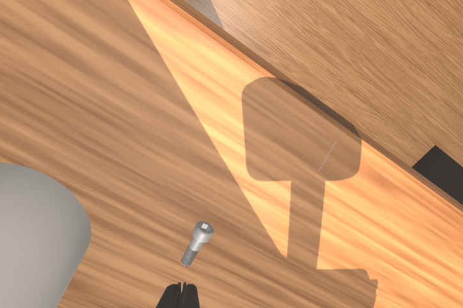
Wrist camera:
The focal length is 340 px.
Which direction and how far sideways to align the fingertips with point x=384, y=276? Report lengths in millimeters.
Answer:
99 millimeters to the right
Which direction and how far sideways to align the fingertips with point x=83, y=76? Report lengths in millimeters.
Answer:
46 millimeters to the left
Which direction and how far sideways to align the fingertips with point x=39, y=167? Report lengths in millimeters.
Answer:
74 millimeters to the left
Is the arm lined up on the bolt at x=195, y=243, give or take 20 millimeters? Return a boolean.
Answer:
false
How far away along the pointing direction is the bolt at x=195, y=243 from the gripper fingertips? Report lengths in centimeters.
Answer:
about 6.3 centimeters
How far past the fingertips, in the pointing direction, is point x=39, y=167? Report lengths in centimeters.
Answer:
about 6.9 centimeters
